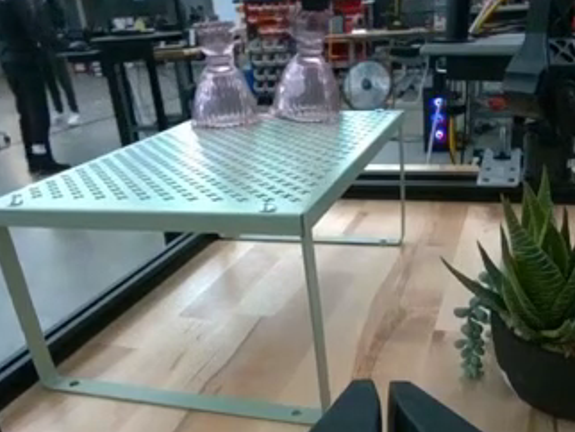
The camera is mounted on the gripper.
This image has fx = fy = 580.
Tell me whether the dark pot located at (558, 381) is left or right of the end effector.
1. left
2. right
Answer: 2. right
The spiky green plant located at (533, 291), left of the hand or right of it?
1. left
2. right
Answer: 2. right
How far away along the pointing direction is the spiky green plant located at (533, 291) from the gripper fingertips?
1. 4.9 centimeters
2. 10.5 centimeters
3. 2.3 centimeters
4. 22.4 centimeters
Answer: 4. 22.4 centimeters
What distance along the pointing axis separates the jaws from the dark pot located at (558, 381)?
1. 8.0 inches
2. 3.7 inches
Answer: 1. 8.0 inches
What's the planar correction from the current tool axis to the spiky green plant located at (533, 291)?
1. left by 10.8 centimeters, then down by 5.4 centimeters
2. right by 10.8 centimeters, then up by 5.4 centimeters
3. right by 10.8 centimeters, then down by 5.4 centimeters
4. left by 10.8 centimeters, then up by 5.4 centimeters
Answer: 3. right by 10.8 centimeters, then down by 5.4 centimeters
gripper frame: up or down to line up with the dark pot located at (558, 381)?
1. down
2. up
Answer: 1. down
